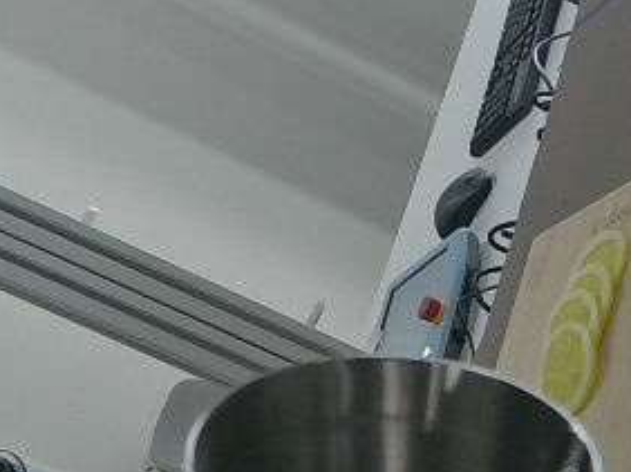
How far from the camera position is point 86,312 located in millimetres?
698

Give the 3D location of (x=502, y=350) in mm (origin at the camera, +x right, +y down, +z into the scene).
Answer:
(130, 80, 726)

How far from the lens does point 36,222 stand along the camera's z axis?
2.304ft

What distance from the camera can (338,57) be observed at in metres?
2.740

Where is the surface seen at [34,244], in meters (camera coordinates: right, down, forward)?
(-0.189, 0.006, 0.697)

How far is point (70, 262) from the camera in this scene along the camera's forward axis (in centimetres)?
70.1

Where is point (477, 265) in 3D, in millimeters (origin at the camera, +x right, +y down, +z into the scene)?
(183, 33, 1177)

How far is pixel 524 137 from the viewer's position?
126.1cm

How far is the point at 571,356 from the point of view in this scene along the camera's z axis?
0.604 metres

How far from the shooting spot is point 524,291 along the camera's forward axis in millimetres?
734

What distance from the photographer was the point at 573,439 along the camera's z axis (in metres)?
0.169

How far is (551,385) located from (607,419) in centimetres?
6.5

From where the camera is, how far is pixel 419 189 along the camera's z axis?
1612mm
